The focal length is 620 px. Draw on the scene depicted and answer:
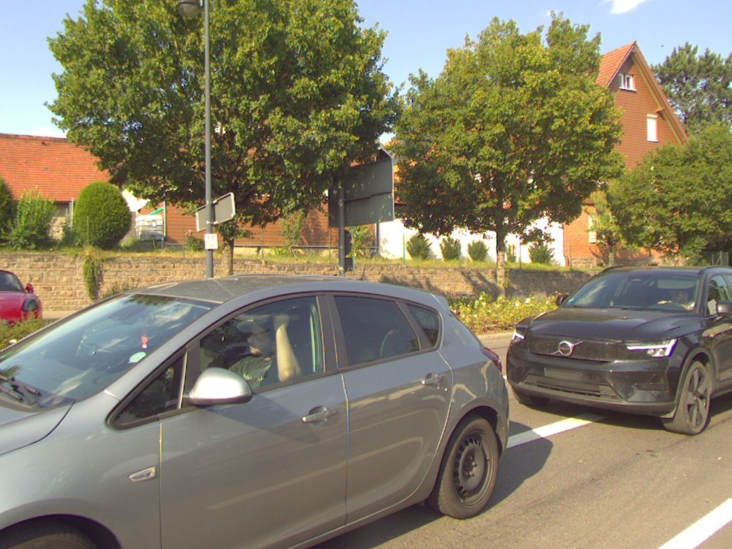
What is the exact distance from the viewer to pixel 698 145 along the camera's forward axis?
2466cm

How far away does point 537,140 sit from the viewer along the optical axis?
20483 mm

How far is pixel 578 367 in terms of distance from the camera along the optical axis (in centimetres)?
643

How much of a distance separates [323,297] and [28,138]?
44.3 metres

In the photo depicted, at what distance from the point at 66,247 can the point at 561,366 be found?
64.5 feet

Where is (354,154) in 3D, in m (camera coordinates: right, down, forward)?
(-0.31, -2.71, 14.66)

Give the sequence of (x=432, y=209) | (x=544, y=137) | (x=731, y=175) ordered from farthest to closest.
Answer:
(x=731, y=175) → (x=432, y=209) → (x=544, y=137)

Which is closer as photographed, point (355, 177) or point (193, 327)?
point (193, 327)

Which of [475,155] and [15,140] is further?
[15,140]

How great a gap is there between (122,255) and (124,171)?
886cm

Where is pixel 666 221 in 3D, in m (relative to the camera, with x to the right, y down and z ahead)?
(11.56, -1.98, 25.77)

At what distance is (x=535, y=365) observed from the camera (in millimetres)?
6663

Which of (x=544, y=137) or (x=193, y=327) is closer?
(x=193, y=327)

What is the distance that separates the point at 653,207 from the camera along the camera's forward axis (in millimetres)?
24963

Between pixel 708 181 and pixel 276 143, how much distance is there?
1911 cm

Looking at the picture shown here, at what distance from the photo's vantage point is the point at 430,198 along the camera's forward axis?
18593mm

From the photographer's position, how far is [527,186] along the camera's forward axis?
894 inches

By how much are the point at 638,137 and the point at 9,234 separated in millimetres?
34215

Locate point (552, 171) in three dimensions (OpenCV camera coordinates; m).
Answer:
(5.25, -2.82, 18.50)

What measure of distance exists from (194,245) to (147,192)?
12.4 metres

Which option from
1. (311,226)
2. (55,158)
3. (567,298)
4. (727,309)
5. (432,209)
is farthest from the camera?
(55,158)

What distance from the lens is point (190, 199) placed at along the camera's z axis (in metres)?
12.9

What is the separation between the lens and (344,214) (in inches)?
606
